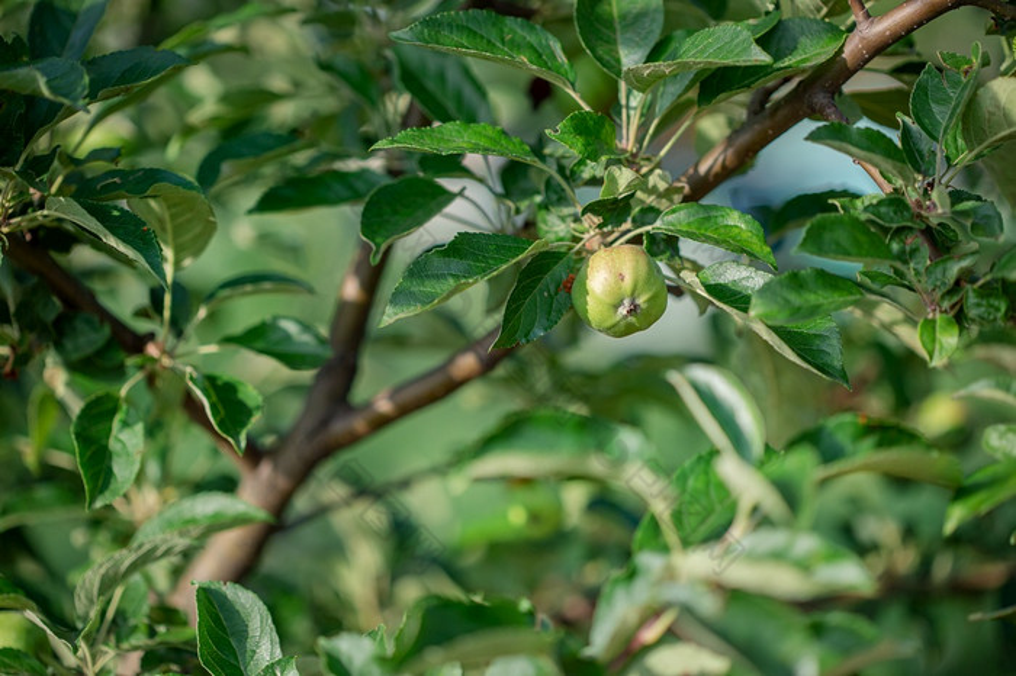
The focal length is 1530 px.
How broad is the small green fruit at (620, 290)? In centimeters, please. 3.7
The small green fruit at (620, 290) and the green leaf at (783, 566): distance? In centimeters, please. 12.9
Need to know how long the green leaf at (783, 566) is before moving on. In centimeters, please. 7.4
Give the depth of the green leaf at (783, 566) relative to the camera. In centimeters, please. 61.0
